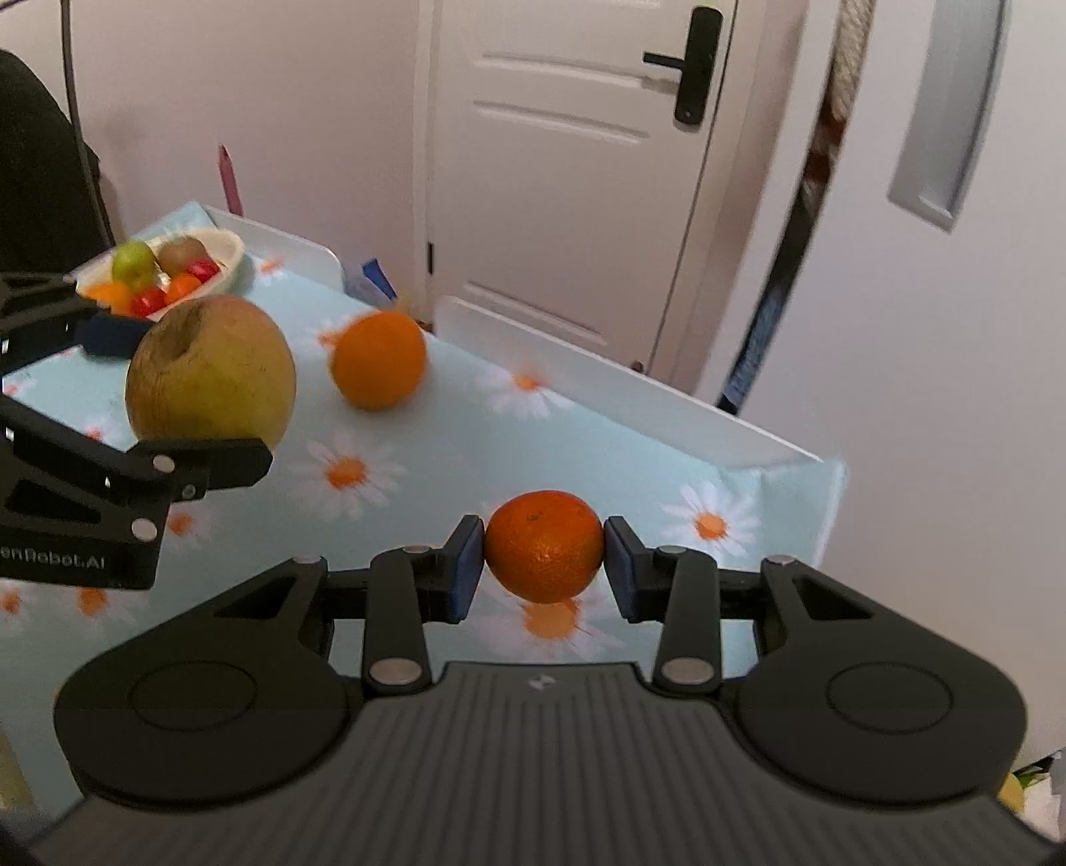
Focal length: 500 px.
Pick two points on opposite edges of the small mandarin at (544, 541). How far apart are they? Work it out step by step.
True size ≈ 3.2 cm
Opposite edges: (544, 490), (544, 603)
Size in the image = 603 - 490 = 113 px
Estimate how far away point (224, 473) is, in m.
0.133
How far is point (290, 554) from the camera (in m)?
0.215
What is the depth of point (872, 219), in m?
0.223
